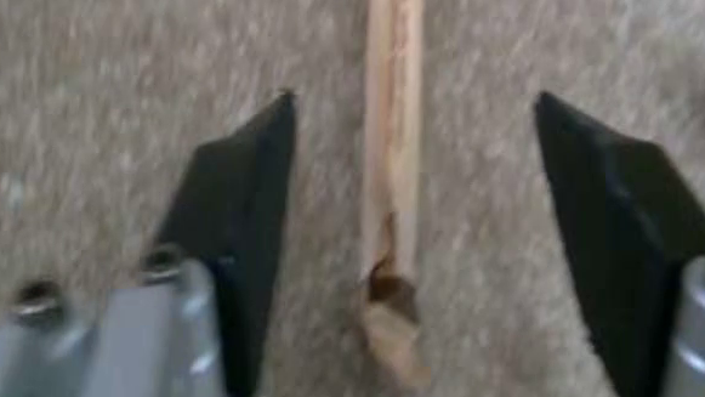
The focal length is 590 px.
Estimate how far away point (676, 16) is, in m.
0.249
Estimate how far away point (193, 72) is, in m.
0.159
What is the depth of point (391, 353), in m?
0.143
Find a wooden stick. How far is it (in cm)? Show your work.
Pixel: (393, 10)
Endpoints: (366, 45), (422, 46)
Size in the image = sqrt((422 - 366)**2 + (46 - 45)**2) = 56 px
Physical size ~ 1.6 cm
Depth = focal length * physical size / size in the image = 590 * 1.6 / 56 = 16.9 cm
